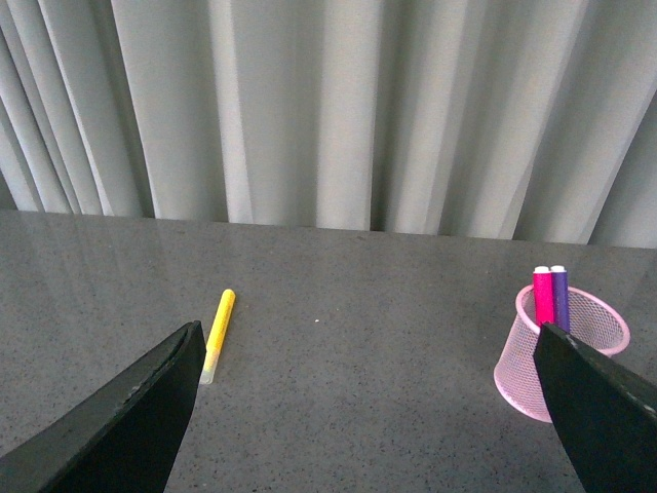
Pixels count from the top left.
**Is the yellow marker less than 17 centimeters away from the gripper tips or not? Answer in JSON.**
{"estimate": false}

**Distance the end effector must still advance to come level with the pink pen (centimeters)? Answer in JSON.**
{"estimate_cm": 20.0}

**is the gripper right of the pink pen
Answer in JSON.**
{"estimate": false}

